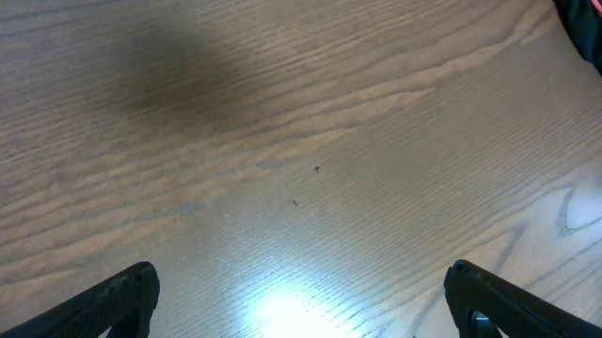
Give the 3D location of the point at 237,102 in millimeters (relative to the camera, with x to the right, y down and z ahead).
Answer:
(-61, -62, 283)

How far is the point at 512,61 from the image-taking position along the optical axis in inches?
14.27

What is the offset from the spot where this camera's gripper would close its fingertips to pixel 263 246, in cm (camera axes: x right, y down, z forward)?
(-3.5, 3.5, 17.8)

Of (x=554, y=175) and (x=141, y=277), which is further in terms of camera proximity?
(x=554, y=175)

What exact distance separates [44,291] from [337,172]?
0.26 metres

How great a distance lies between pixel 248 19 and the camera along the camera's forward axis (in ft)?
0.97

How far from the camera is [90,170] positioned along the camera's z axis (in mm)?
249

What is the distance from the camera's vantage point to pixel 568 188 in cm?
36.0

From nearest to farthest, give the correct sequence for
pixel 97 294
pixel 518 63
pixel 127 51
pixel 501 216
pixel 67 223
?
pixel 97 294
pixel 67 223
pixel 127 51
pixel 501 216
pixel 518 63

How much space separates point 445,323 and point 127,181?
0.33 meters

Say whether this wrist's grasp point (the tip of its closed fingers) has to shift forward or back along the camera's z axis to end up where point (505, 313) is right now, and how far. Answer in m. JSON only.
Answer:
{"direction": "back", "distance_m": 0.026}

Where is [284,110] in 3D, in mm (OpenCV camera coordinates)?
(-18, -57, 292)

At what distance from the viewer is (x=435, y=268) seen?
1.014 feet

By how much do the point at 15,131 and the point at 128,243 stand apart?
125 mm

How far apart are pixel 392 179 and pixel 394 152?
0.093ft

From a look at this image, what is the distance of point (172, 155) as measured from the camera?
26.5 cm

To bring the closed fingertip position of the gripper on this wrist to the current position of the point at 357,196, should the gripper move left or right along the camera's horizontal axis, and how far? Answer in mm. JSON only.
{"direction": "right", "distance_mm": 54}

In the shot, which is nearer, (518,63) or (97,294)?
(97,294)

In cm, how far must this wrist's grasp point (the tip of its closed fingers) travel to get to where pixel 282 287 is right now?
19.3

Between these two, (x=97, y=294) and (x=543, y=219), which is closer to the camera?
(x=97, y=294)

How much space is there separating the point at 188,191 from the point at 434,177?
24.3 cm

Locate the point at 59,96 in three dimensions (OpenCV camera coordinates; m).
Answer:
(-0.202, -0.061, 0.250)

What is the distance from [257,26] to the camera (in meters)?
0.30

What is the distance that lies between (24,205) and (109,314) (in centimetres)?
23.7

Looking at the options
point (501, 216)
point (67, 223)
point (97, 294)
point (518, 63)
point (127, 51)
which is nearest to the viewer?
point (97, 294)

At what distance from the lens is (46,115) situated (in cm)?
24.7

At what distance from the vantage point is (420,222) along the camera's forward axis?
31.1cm
